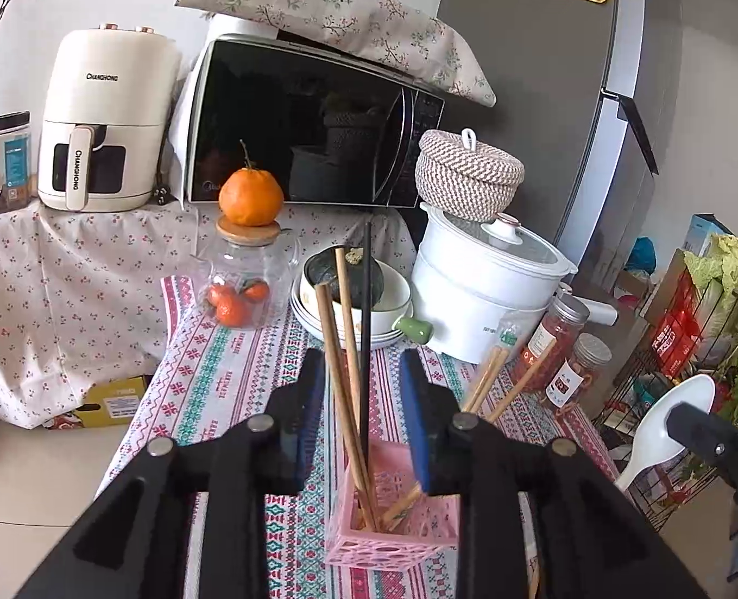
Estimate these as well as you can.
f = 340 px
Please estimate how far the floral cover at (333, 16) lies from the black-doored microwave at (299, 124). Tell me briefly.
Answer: approx 7.1 inches
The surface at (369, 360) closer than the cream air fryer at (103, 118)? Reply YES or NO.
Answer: YES
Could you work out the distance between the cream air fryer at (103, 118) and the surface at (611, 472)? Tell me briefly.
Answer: Roughly 33.8 inches.
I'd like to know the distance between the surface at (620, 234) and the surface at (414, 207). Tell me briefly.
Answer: Around 25.3 inches.
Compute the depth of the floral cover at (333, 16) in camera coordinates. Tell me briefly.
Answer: 13.7 inches, roughly.
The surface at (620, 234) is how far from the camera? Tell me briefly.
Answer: Maybe 30.1 inches.
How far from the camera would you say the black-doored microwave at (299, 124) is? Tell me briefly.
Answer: About 17.8 inches.
